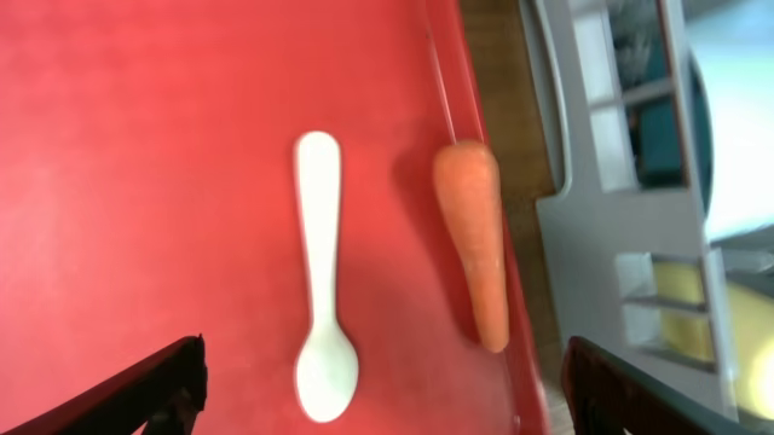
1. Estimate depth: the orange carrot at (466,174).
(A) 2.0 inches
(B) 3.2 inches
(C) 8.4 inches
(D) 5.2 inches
C
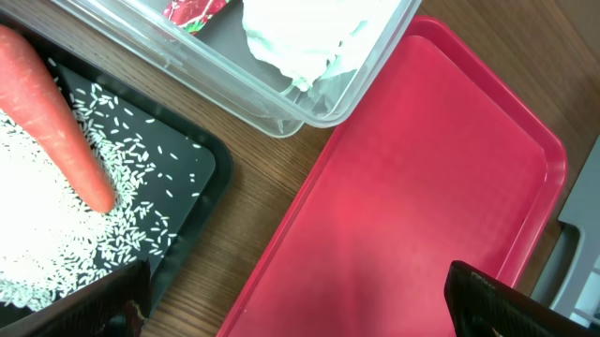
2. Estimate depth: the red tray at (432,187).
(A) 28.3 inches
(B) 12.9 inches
B
